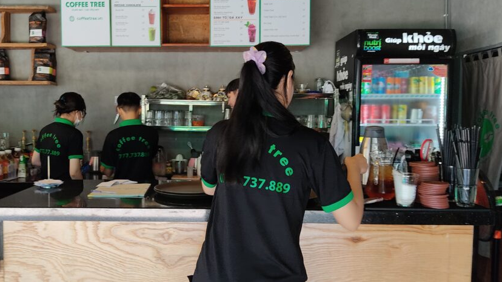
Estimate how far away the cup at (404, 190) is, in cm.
168.0
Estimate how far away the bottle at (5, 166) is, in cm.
330.0
